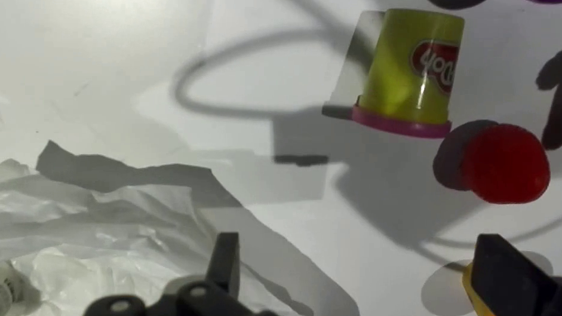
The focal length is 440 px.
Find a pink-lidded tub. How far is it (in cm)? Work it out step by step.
Pixel: (406, 73)
Edge pixels: (400, 134), (416, 10)
Size in pixels = √((416 − 400)² + (134 − 10)²) = 125 px
Real size ≈ 5.7 cm
Distance from the camera = focal length × real size / size in pixels = 440 × 5.7 / 125 = 20.1 cm
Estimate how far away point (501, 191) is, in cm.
23.6
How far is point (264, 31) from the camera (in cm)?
23.2
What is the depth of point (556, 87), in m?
0.25
